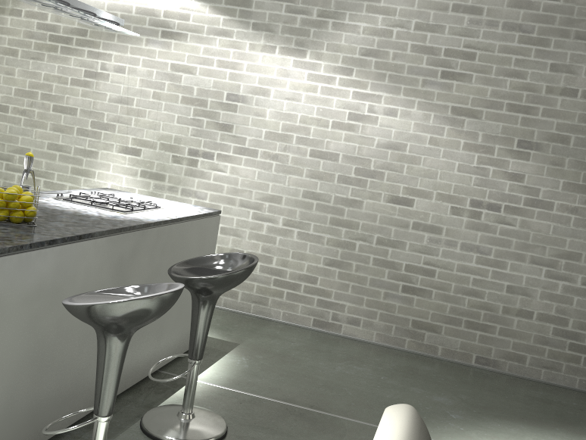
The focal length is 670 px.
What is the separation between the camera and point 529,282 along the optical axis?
5.19 m

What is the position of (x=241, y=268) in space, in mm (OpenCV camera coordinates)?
(-269, 252, 3530)

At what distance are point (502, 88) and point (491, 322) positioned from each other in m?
1.85

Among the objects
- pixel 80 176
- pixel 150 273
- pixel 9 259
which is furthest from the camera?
pixel 80 176

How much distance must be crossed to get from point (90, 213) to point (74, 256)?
0.68 meters

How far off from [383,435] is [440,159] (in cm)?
351

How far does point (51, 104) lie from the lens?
20.3ft

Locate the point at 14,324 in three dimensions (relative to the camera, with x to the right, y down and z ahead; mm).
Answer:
(-1111, 416, 2755)

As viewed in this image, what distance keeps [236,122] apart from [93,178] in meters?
1.44

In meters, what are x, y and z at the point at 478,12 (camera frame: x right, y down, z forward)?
(1.44, -1.62, 5.13)

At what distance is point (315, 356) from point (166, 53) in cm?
288

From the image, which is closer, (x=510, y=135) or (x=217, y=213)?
(x=217, y=213)

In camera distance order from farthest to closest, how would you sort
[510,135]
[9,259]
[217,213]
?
[510,135] → [217,213] → [9,259]

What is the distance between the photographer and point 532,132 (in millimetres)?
5095

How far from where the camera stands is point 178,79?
230 inches

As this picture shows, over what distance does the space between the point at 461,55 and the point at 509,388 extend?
8.44ft

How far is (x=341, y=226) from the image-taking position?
18.2 ft

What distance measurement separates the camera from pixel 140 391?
390 cm

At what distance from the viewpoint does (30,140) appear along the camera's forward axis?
6.26m

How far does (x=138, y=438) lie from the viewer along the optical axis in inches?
132

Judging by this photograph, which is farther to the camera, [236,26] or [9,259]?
[236,26]

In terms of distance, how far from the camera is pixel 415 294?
17.8 feet
